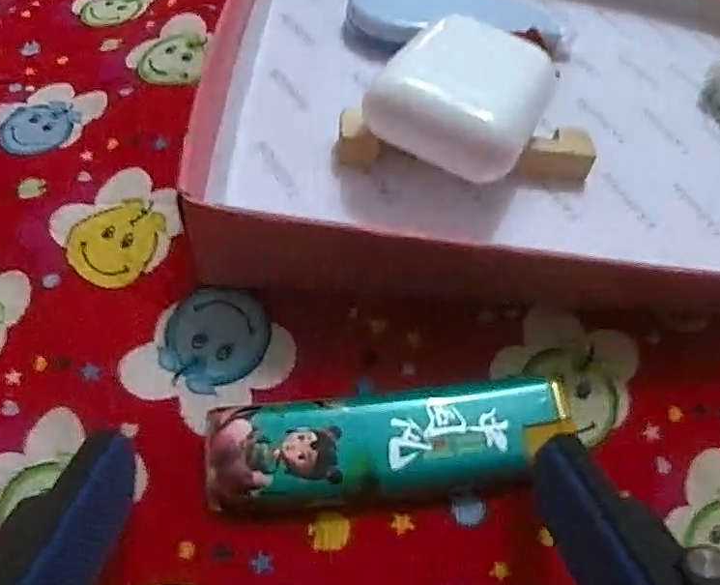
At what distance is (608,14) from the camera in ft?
0.74

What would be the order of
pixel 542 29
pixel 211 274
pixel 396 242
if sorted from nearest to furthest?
pixel 396 242 → pixel 211 274 → pixel 542 29

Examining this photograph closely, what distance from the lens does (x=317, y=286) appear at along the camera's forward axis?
0.14m

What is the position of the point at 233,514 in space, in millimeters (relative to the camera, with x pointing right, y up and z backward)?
(-27, -48, -120)

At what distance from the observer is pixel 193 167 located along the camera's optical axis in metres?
0.13

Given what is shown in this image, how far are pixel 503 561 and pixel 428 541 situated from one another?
0.02 m

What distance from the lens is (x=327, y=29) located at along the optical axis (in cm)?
20.1

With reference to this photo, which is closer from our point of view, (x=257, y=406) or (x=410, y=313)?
(x=257, y=406)

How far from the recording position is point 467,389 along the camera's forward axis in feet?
0.42

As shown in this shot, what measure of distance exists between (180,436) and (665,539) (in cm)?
10.1

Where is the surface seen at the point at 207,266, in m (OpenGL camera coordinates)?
(-0.036, 0.006, -0.137)

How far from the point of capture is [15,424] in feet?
0.40

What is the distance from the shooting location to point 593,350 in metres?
0.14

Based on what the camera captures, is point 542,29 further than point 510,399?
Yes

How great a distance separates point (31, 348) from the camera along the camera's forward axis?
0.13 meters

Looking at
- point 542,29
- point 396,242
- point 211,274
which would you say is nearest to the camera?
point 396,242

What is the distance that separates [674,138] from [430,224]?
10.4cm

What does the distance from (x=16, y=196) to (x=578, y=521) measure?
0.550 ft

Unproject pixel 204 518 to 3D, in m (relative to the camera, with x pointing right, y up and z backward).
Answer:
(-0.033, -0.049, -0.119)

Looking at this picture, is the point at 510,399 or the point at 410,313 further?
the point at 410,313

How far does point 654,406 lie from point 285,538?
0.313 ft

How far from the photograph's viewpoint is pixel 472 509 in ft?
0.40
